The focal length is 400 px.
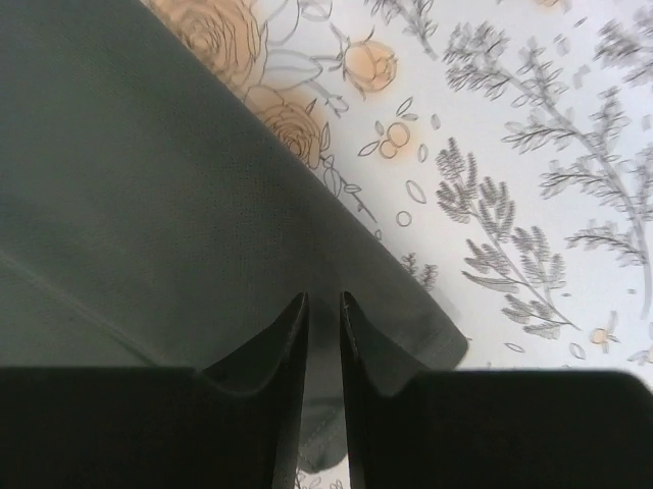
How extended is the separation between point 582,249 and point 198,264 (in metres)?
0.162

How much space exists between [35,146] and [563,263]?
210mm

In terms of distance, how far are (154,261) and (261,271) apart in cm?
4.0

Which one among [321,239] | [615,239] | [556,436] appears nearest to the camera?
[556,436]

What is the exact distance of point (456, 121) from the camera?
150 mm

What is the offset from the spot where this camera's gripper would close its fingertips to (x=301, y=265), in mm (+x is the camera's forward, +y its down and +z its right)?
(7, -13, -8)

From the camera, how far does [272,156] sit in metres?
0.143

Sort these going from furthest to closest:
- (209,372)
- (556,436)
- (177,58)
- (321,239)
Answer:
(321,239), (177,58), (209,372), (556,436)

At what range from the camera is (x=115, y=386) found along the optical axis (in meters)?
0.033

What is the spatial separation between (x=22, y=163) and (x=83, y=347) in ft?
0.233

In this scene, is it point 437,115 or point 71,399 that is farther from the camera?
point 437,115

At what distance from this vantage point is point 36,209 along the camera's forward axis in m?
0.137

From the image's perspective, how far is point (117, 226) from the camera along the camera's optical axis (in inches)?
5.63

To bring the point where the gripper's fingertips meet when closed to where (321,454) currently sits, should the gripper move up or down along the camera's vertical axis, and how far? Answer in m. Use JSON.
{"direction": "down", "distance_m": 0.075}

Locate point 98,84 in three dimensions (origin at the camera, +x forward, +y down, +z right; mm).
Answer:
(128, -54, -74)

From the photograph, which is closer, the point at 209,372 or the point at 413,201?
the point at 209,372

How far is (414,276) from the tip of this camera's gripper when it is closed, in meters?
0.042

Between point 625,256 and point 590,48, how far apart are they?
92 mm

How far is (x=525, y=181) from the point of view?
16.1 cm

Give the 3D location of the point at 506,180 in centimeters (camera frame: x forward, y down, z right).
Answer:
(16.0, -2.7, 7.2)

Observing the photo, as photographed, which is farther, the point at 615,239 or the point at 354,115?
the point at 615,239

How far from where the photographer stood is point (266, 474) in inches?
2.56

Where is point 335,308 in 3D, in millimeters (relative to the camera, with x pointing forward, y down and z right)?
(164, 24, 3)

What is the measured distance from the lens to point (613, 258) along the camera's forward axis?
178 mm

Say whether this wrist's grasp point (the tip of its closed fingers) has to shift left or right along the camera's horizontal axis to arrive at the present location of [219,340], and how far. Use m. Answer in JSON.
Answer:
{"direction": "left", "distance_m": 0.042}

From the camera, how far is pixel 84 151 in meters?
0.134

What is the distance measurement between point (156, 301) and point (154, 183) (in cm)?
4.5
